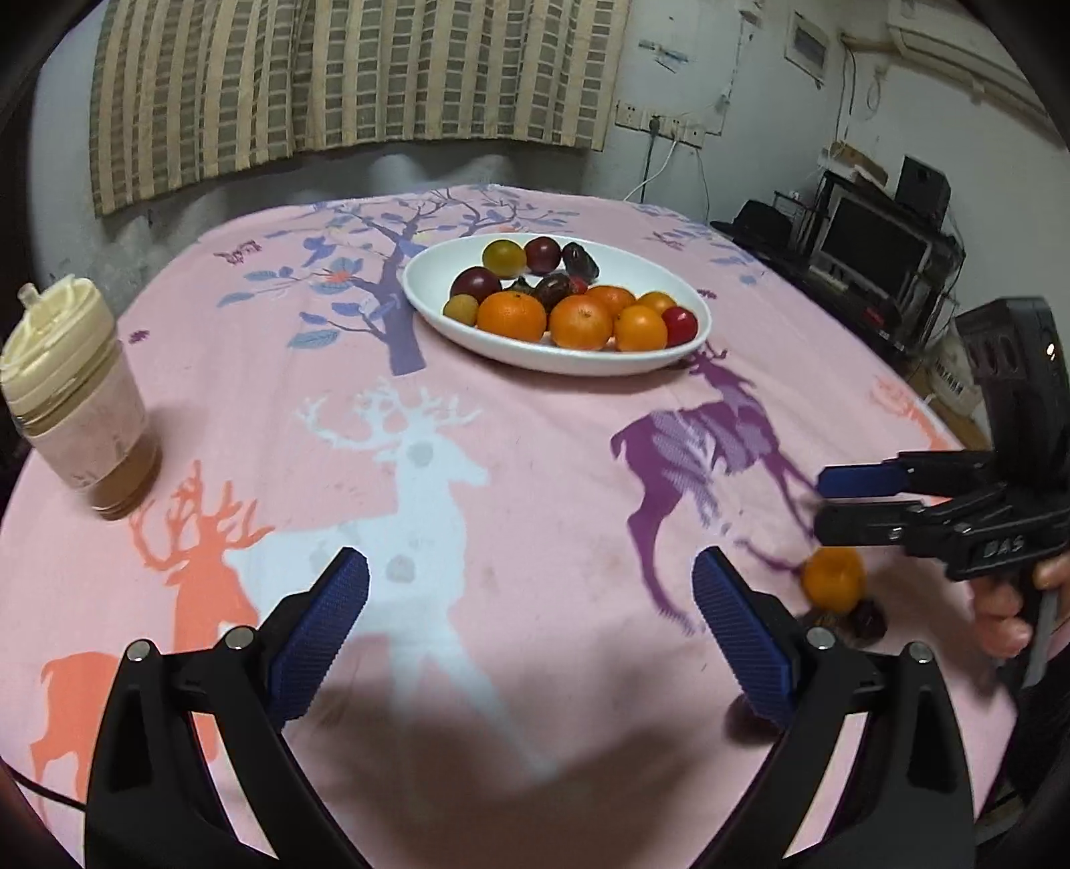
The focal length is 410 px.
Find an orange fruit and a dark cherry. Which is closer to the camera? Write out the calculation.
Orange fruit: pixel (510, 315), depth ~ 25.2 cm
Dark cherry: pixel (477, 282), depth ~ 28.0 cm
Depths: 25.2 < 28.0
Closer to the camera: orange fruit
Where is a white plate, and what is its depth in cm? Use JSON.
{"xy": [433, 269], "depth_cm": 33.7}
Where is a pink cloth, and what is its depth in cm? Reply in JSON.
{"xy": [525, 698], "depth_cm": 13.1}
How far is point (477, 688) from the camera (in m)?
0.13
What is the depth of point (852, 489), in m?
0.18
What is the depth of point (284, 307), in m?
0.30
